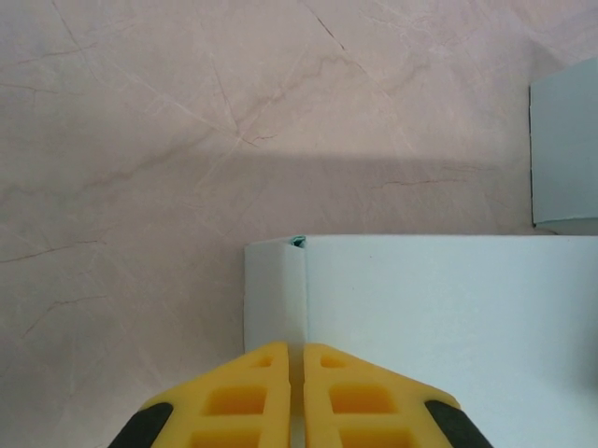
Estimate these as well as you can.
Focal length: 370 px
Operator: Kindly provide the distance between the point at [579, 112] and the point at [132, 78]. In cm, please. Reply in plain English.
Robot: The distance from the point at [579, 112] to the point at [132, 78] is 25.5 cm.
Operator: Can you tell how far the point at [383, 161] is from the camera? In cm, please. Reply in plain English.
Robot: In this image, the depth of the point at [383, 161] is roughly 17.2 cm.
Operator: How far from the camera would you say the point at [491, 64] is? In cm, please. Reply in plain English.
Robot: The distance from the camera to the point at [491, 64] is 23.2 cm.
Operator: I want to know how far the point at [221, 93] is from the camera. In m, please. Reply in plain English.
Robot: In this image, the depth of the point at [221, 93] is roughly 0.131 m.
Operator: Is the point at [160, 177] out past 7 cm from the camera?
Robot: yes
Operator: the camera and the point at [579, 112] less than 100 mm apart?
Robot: no
